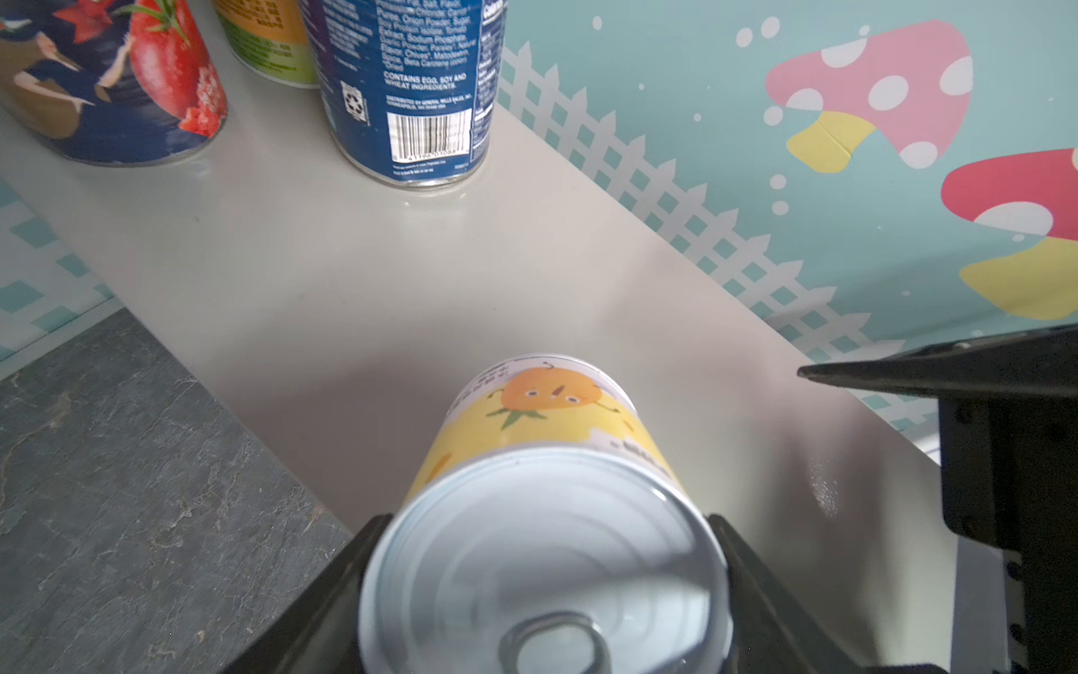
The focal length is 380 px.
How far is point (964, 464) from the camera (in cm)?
14.9
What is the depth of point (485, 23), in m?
0.148
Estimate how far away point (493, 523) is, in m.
0.068
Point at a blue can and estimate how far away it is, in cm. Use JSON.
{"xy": [410, 57], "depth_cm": 14.2}
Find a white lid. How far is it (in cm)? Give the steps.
Location: (548, 529)
Edges: (371, 560), (724, 560)
Size in pixels = 724 − 371 = 353 px
Physical size ≈ 6.7 cm
Depth = focal length × physical size ÷ size in pixels = 380 × 6.7 ÷ 353 = 7.2 cm
